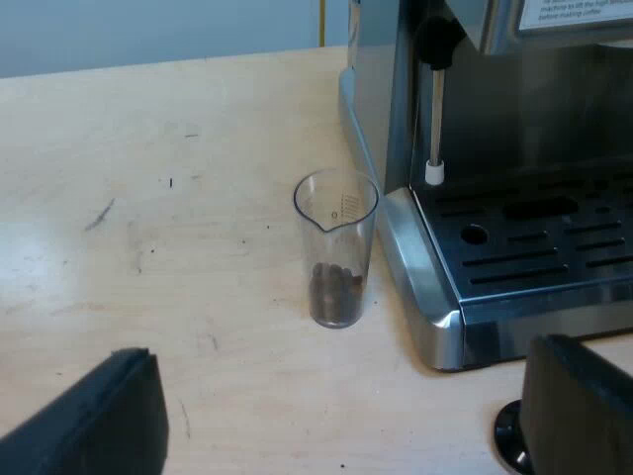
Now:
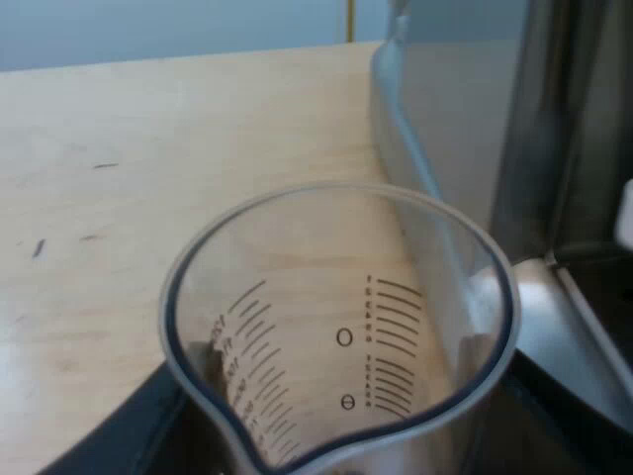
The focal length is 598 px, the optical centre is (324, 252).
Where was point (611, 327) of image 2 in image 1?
[425, 211]
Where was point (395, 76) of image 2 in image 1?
[351, 92]
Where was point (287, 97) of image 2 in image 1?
[288, 89]
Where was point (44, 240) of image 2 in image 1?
[171, 178]
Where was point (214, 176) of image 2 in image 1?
[253, 142]
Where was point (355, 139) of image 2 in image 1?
[330, 118]
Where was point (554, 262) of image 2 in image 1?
[410, 188]
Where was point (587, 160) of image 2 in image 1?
[417, 151]
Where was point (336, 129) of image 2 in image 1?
[319, 112]
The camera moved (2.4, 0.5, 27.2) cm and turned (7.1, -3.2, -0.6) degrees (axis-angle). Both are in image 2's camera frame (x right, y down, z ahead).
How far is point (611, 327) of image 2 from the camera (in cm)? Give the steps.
In image 1: (425, 211)
Lens distortion: small
With the camera's turn undone = (425, 211) rotated by (-7.1, 3.2, 0.6) degrees = (460, 286)
Disparity in x = 460 - 611 = -151 px
Pixels from centre = 460 - 324 = 136 px
Depth = (focal length * move right - pixels from centre * move ahead) / disparity = (598 * 2.4 - 136 * 27.2) / (-151) = (1435.2 - 3699.2) / (-151) = -2264 / (-151) = 15.0 cm
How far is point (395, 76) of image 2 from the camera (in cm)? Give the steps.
In image 1: (351, 92)
Lens distortion: small
With the camera's turn undone = (351, 92) rotated by (-7.1, 3.2, 0.6) degrees = (385, 169)
Disparity in y = 169 - 76 = 93 px
Pixels from centre = 169 - 252 = -83 px
Depth = (focal length * move down - pixels from centre * move ahead) / disparity = (598 * 0.5 - (-83) * 27.2) / 93 = (299 - (-2257.6)) / 93 = 2556.6 / 93 = 27.5 cm
